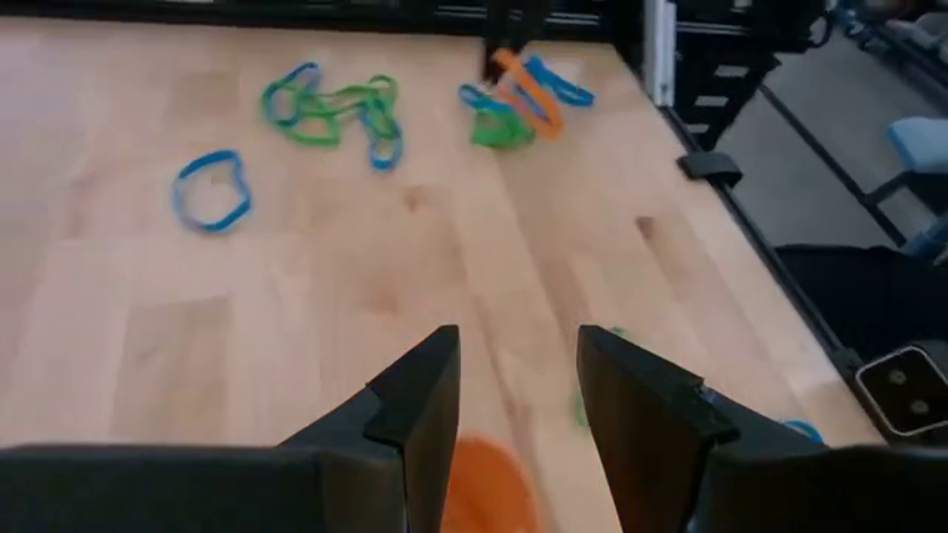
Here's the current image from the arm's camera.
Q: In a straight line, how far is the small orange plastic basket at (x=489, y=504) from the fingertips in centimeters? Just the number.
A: 12.4
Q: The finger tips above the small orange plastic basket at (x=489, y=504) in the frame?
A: yes
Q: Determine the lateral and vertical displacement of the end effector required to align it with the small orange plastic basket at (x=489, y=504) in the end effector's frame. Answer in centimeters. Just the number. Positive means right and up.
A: [-0.5, -10.8]
